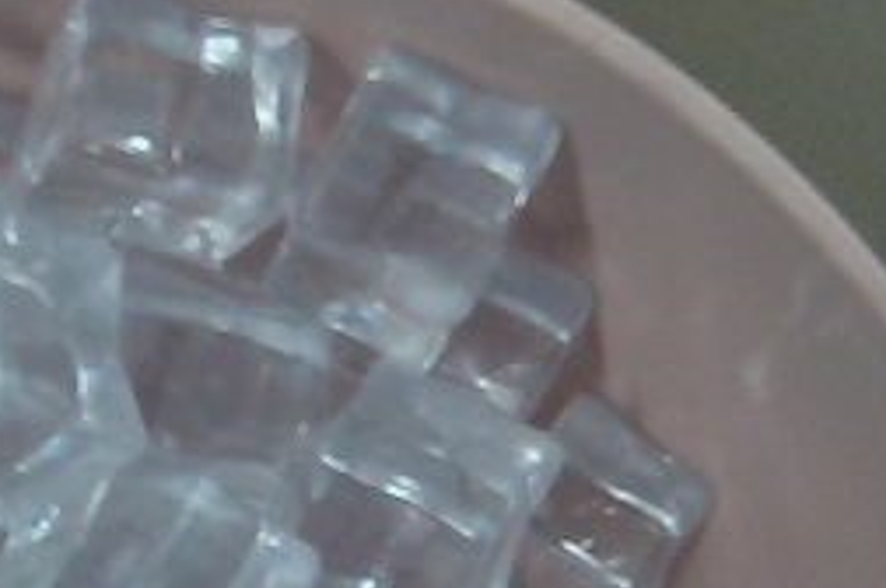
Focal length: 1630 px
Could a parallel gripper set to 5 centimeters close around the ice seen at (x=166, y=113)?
yep
